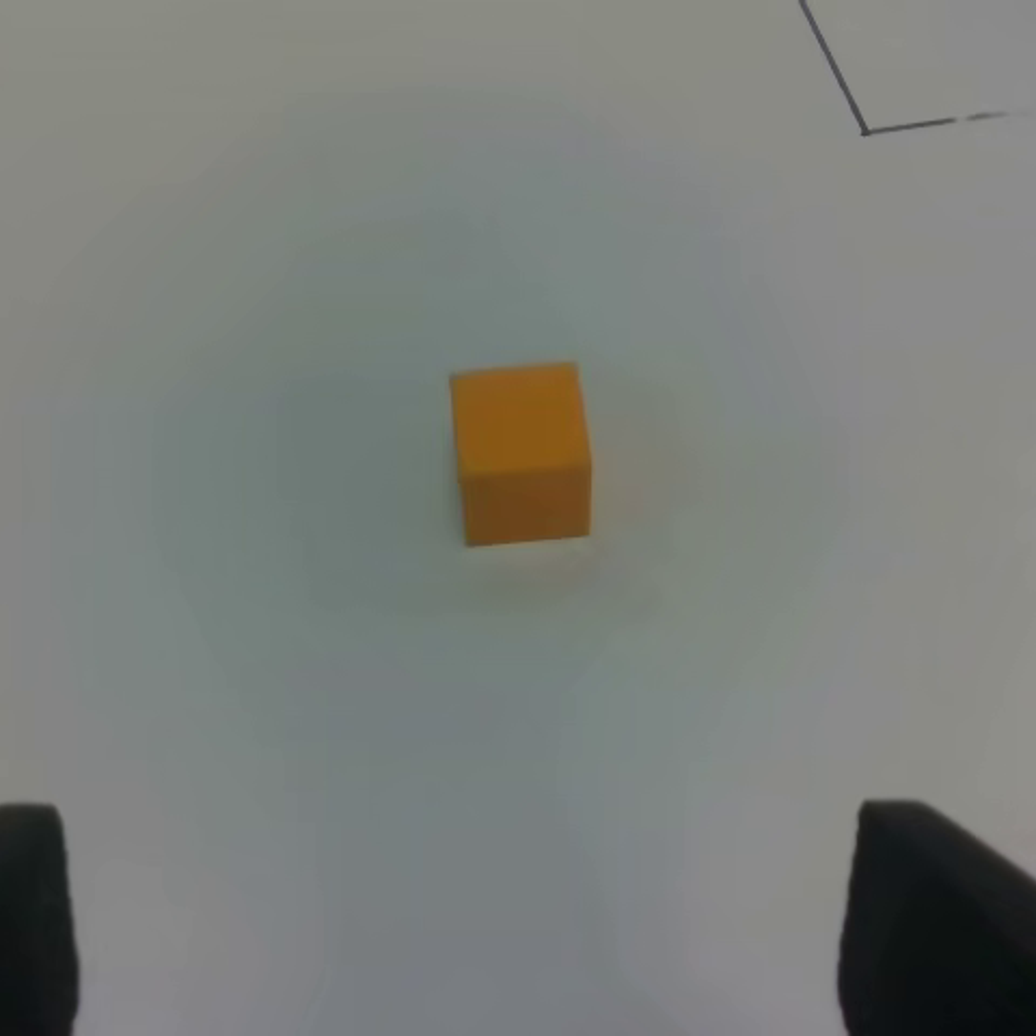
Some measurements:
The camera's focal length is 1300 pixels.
What is the maximum extent of the orange cube? In cm, please. 5.6
Can you estimate how wide the orange cube actually is? In cm, please. 4.0
distance from the drawn rectangle at pixel (866, 119) to the orange cube at pixel (521, 452)? In cm, please. 23.7
How far away from the viewer does the drawn rectangle sit? In cm, please. 51.4
